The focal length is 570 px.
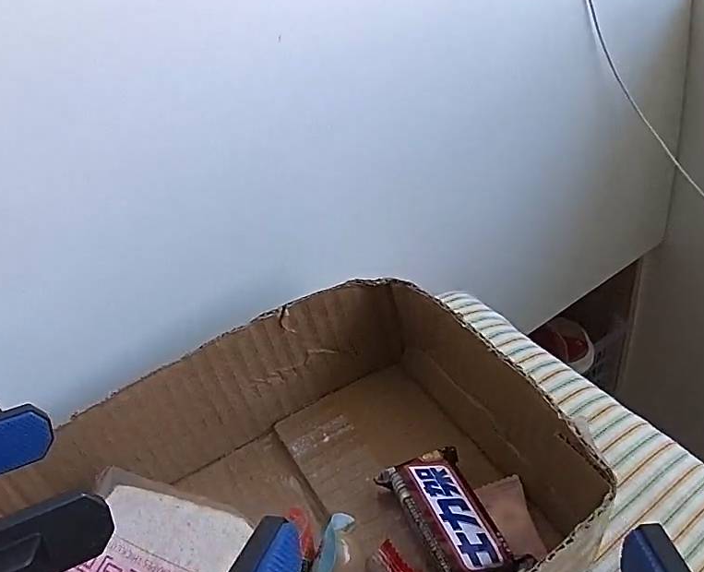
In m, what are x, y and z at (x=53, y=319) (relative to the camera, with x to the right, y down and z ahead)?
(-0.152, 0.011, 0.261)

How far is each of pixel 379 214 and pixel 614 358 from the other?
0.496m

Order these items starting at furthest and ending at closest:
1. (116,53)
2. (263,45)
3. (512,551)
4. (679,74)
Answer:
(679,74)
(263,45)
(116,53)
(512,551)

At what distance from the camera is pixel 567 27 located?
0.366m

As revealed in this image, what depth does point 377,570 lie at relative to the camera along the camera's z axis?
0.196 m

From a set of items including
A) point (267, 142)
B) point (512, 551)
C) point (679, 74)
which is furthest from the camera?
point (679, 74)

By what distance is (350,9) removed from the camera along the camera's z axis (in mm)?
282

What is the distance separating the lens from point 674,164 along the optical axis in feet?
1.731

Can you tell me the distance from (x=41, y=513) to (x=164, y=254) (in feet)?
0.616

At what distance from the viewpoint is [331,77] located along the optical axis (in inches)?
11.63

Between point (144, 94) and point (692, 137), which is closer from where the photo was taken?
point (144, 94)

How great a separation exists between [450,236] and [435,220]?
0.89 inches

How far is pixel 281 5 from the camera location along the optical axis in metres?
0.261

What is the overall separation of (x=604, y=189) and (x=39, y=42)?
0.455 metres

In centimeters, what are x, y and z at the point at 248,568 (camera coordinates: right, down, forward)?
(-2.1, 5.0, 9.3)

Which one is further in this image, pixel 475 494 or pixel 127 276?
pixel 127 276

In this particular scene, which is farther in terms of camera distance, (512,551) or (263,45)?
(263,45)

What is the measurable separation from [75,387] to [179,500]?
10.0 cm

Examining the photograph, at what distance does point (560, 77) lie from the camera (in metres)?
0.385

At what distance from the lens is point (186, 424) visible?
27.3cm

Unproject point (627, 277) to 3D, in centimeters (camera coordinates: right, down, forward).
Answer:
(33.3, -1.9, 63.7)

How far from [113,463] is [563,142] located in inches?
15.12

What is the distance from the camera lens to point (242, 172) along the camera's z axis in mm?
293
